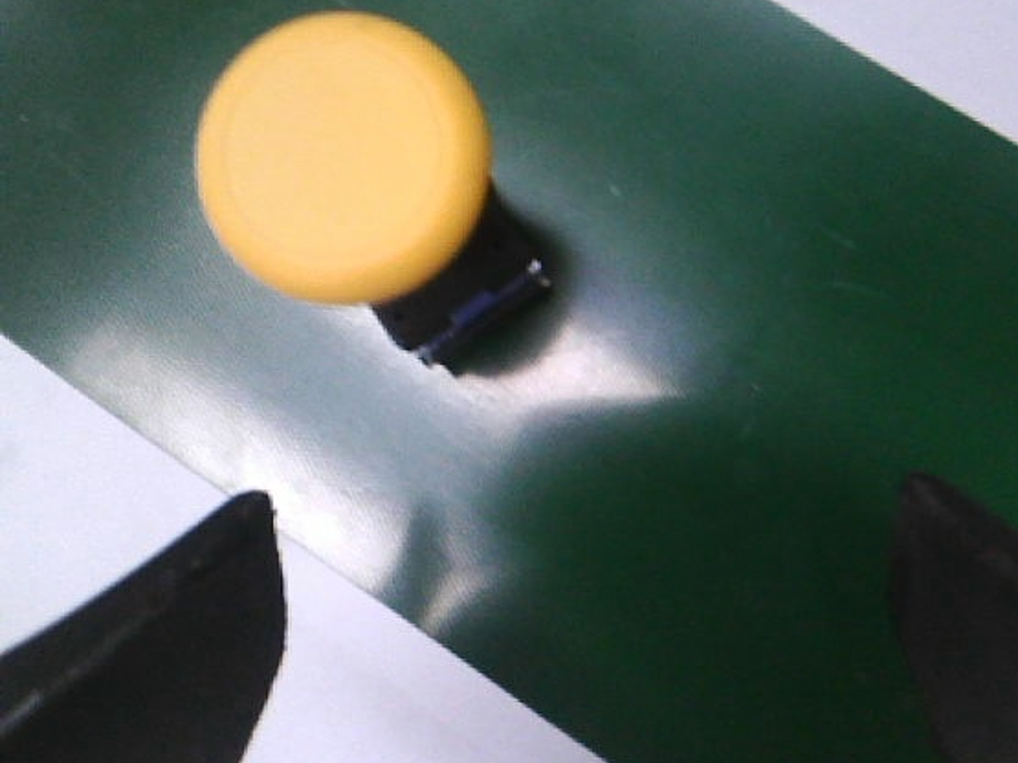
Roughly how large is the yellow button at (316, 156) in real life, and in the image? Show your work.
Actual size: about 3.4 cm
Edges: (197, 156), (488, 156)
Size in pixels = 488 - 197 = 291 px
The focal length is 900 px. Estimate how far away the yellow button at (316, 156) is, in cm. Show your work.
Distance from the camera = focal length * actual size / size in pixels = 900 * 3.4 / 291 = 10.5 cm
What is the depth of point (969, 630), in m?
0.095
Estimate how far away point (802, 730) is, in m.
0.173
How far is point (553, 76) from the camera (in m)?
0.191
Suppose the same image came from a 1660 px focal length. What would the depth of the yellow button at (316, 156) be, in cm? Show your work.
Distance from the camera = focal length * actual size / size in pixels = 1660 * 3.4 / 291 = 19.4 cm
